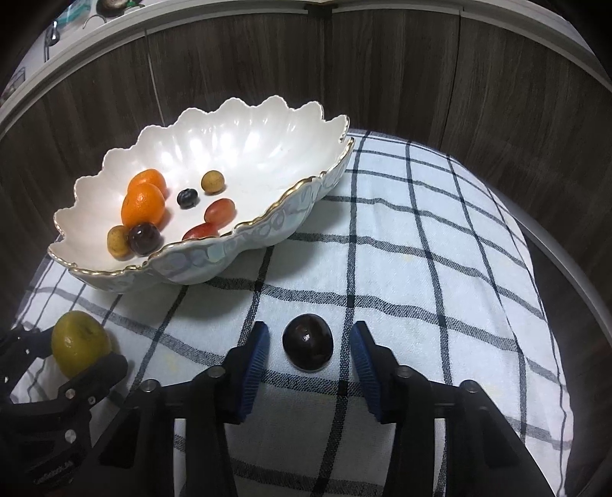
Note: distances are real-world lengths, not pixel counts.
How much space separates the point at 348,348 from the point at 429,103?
0.47 meters

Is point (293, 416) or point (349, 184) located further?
point (349, 184)

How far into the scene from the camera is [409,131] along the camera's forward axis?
414mm

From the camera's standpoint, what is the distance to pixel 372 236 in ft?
0.57

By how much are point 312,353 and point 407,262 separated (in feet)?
0.31

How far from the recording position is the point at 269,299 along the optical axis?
0.14 m

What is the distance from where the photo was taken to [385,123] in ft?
1.49

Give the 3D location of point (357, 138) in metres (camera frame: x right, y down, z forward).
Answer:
(0.069, -0.175, 0.293)

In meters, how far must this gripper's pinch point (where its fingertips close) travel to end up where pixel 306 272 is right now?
0.04

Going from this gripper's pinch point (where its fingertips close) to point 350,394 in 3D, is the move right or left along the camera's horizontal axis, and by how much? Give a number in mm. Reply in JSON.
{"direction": "right", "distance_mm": 20}

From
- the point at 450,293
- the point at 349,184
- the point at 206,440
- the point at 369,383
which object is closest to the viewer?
the point at 206,440

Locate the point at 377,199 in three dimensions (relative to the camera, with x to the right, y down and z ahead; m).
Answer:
(0.061, -0.057, 0.199)

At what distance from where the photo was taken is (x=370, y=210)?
19.5 cm

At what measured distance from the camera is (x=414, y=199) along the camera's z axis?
203 mm

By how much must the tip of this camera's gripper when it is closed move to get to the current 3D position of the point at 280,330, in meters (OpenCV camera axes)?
(-0.017, 0.002, 0.000)

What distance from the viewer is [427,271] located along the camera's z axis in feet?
0.49

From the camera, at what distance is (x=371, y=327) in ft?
0.42

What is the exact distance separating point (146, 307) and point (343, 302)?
0.14 m

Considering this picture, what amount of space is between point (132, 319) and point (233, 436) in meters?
0.11

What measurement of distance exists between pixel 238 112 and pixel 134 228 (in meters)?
0.20

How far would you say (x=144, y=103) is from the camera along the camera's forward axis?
319mm

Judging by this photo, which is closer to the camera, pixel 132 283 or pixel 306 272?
pixel 132 283

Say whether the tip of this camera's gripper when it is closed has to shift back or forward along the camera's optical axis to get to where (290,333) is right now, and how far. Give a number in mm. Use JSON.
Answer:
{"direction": "back", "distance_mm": 22}

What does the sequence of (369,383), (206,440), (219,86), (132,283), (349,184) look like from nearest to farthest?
(206,440), (369,383), (132,283), (349,184), (219,86)

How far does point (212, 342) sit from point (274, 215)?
3.22 inches

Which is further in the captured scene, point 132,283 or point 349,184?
point 349,184

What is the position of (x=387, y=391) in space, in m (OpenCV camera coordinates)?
(0.025, 0.040, 0.063)
